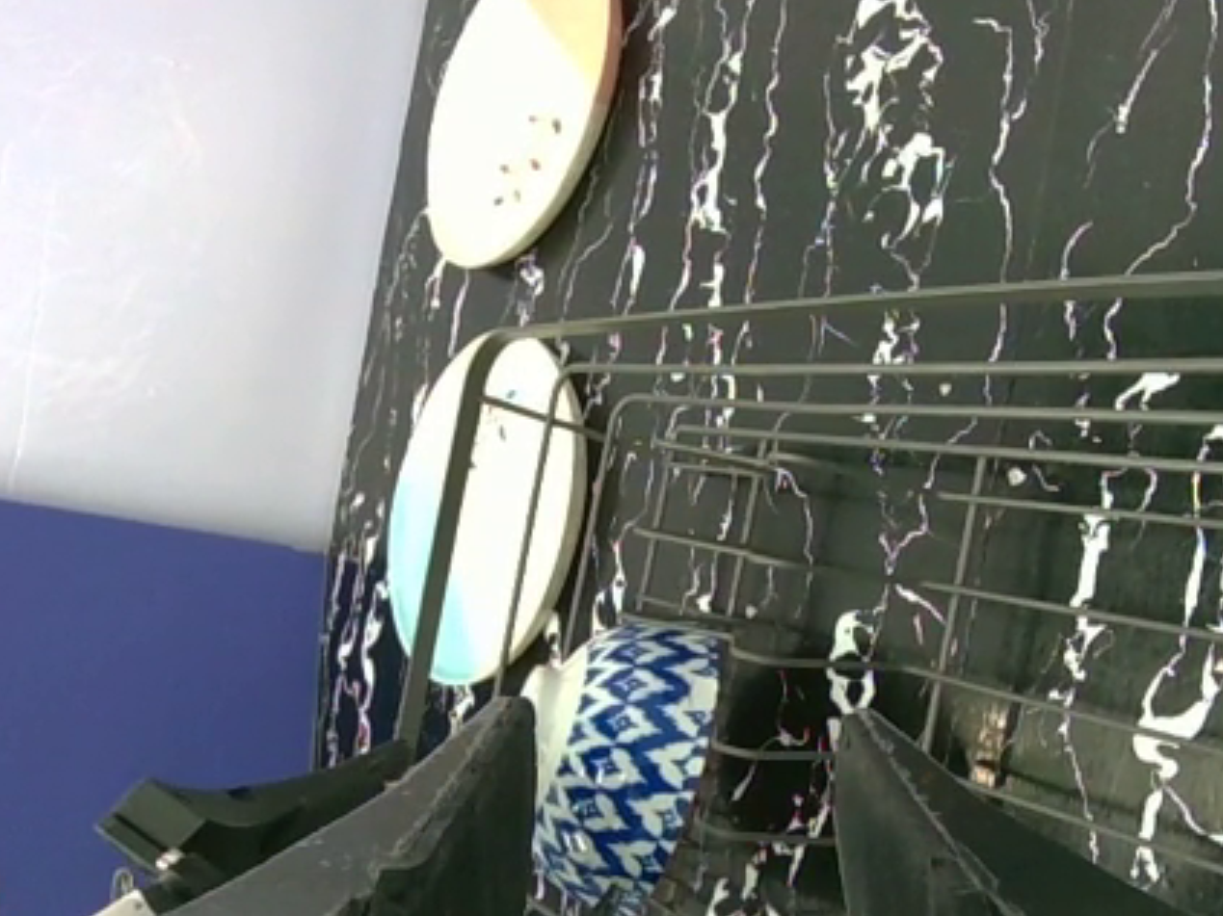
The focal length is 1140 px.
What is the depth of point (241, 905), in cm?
8.2
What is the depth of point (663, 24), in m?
0.602
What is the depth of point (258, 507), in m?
0.831
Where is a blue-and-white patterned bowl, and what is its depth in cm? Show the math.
Position in the image: (628, 709)
Endpoints: (590, 903), (633, 623)
Size in pixels = √((633 − 590)² + (903 − 623)²) = 283 px
True size ≈ 10.0 cm
Depth = focal length × true size / size in pixels = 1140 × 10.0 / 283 = 40.3 cm
